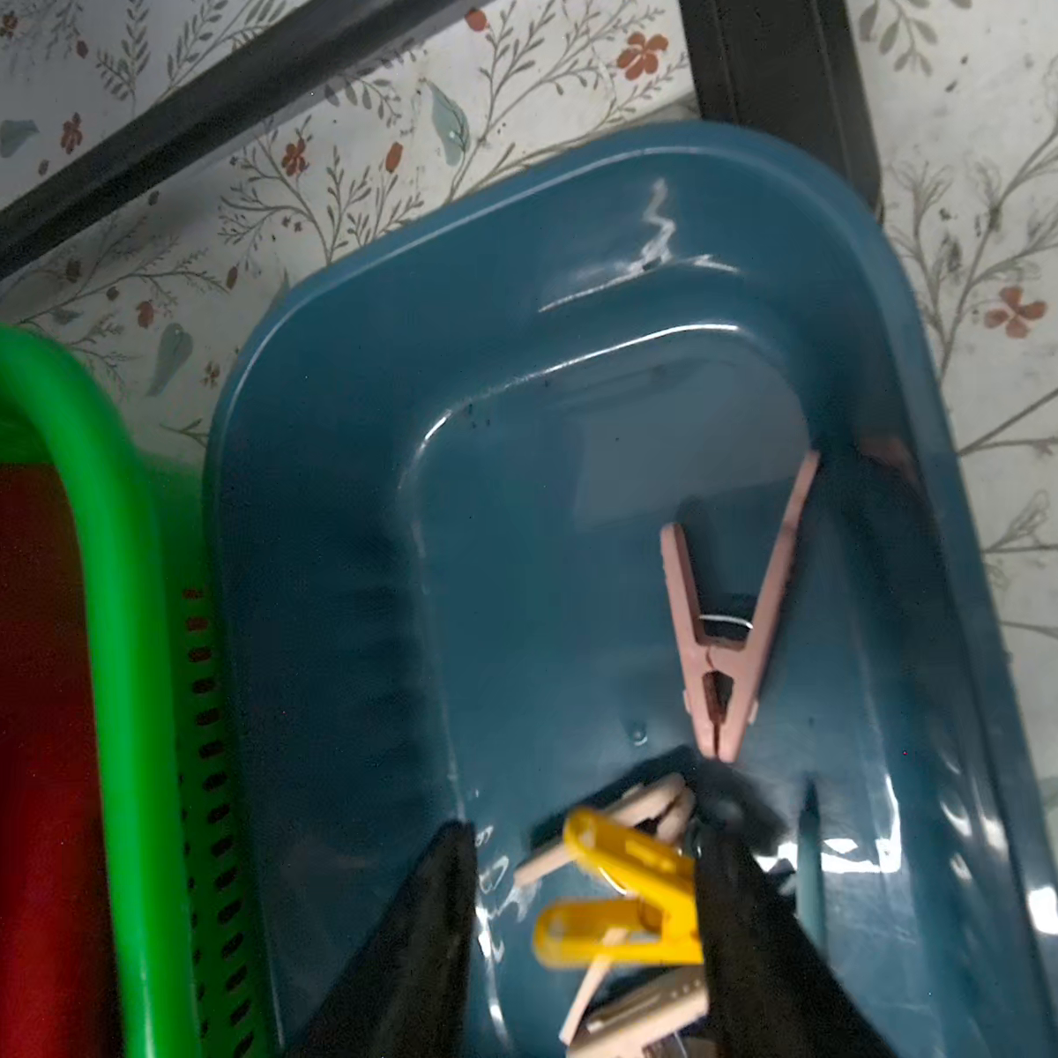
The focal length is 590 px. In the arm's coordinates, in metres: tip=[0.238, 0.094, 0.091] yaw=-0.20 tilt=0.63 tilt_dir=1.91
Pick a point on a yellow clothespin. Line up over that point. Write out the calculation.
Yellow clothespin: at (615, 850)
Where the gripper would land: (692, 730)
Gap right in the image: about -0.012 m
Gap up in the image: about -0.019 m
Image right, in the arm's axes = (cos(yaw), sin(yaw)) = (cos(-0.20), sin(-0.20)) = (0.980, -0.199)
Image up, in the arm's axes = (-sin(yaw), cos(yaw)) = (0.199, 0.980)
Move = gap right * image right + gap up * image up = -0.012 * (0.980, -0.199) + (-0.019) * (0.199, 0.980) = (-0.016, -0.016) m
Goal = tip + move = (0.238, 0.094) + (-0.016, -0.016) = (0.222, 0.078) m
Length of the move = sqrt((-0.016)^2 + (-0.016)^2) = 0.023 m
Already lined up (within 0.02 m)? 0.023 >= 0.02, so no
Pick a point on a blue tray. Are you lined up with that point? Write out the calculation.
Blue tray: at (575, 365)
Where the gripper would land: (692, 730)
Gap right in the image: about -0.033 m
Gap up in the image: about 0.098 m
Image right, in the arm's axes = (cos(yaw), sin(yaw)) = (cos(-0.20), sin(-0.20)) = (0.980, -0.199)
Image up, in the arm's axes = (-sin(yaw), cos(yaw)) = (0.199, 0.980)
Move = gap right * image right + gap up * image up = -0.033 * (0.980, -0.199) + 0.098 * (0.199, 0.980) = (-0.013, 0.103) m
Goal = tip + move = (0.238, 0.094) + (-0.013, 0.103) = (0.225, 0.197) m
Length of the move = sqrt((-0.013)^2 + 0.103^2) = 0.104 m
Lined up (within 0.02 m)? 0.104 >= 0.02, so no
